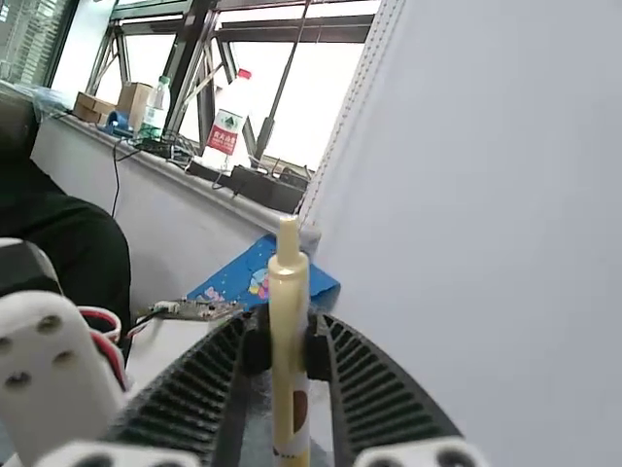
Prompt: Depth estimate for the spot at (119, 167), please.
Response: 120.2 cm

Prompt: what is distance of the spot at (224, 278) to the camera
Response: 72.7 cm

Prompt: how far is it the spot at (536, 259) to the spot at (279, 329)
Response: 43.2 cm

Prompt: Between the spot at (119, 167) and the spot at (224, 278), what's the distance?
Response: 66.5 cm

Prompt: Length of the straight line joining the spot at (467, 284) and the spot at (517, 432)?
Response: 16.1 cm

